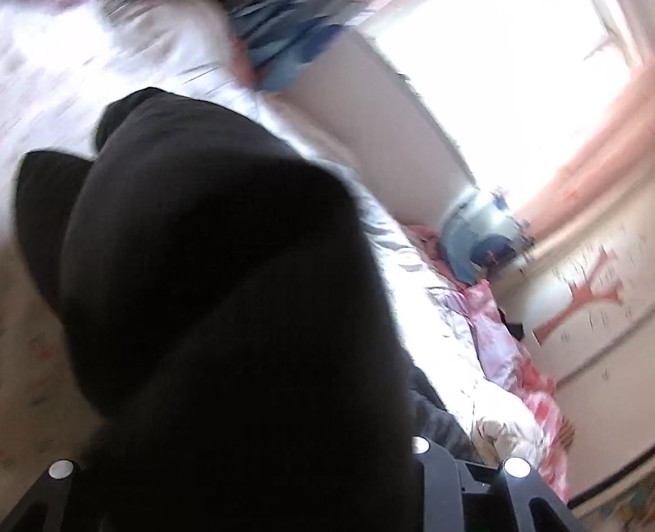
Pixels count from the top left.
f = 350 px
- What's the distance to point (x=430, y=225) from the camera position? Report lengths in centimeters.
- 151.5 centimeters.
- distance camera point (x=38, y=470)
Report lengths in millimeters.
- 122 millimeters.
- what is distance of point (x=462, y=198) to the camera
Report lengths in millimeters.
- 1434 millimeters.
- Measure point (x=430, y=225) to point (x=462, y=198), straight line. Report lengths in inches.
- 7.7 inches.
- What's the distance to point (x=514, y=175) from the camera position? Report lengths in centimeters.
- 127.5 centimeters.
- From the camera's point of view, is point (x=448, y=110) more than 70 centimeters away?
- Yes.
